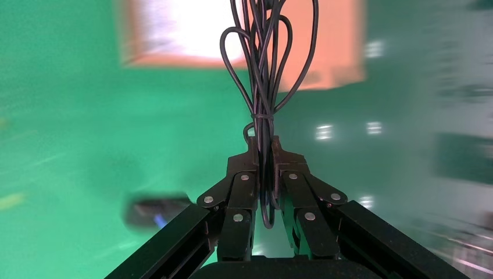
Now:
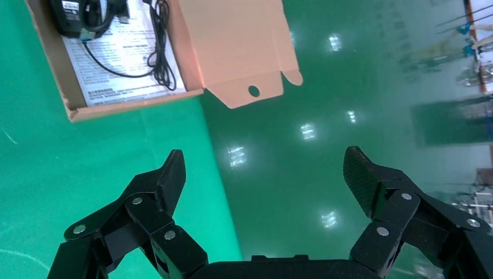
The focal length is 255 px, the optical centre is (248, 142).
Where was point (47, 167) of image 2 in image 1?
[209, 80]
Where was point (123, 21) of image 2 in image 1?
out of view
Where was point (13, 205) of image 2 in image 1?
[173, 109]
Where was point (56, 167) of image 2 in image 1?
[216, 83]
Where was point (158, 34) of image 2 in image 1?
out of view
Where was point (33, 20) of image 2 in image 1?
out of view
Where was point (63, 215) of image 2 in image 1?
[208, 135]
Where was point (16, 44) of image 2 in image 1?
out of view
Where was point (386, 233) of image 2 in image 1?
on the gripper
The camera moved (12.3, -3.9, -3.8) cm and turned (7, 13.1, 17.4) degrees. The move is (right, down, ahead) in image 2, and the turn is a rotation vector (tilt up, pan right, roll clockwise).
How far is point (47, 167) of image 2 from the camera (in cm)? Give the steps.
In image 1: (209, 80)
Lens distortion: small
Corrected for the turn = (209, 80) rotated by (-7, -13.1, -17.4) degrees = (135, 133)
Disparity in x = 135 - 47 = 88 px
Pixels from centre = 135 - 248 = -113 px
Depth = (focal length * move right - pixels from centre * move ahead) / disparity = (255 * 12.3 - (-113) * (-3.8)) / 88 = (3136.5 - 429.4) / 88 = 2707.1 / 88 = 30.8 cm
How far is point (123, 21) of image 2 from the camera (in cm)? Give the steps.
In image 1: out of view, so can't triangulate
Estimated depth ≈ 36.9 cm
